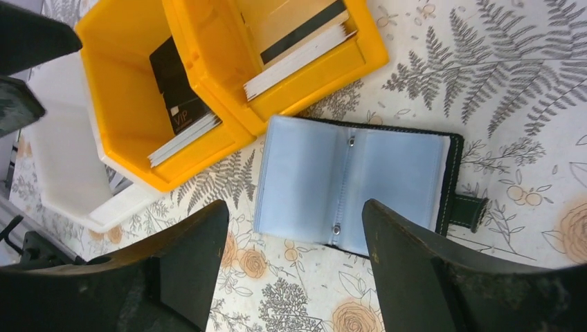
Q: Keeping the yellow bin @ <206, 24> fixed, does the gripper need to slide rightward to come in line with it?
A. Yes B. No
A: B. No
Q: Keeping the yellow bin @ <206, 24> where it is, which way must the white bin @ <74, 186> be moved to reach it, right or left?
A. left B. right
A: B. right
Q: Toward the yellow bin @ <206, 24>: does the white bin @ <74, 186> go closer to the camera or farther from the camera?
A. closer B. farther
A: A. closer
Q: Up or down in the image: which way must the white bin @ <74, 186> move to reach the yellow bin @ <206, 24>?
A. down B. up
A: B. up
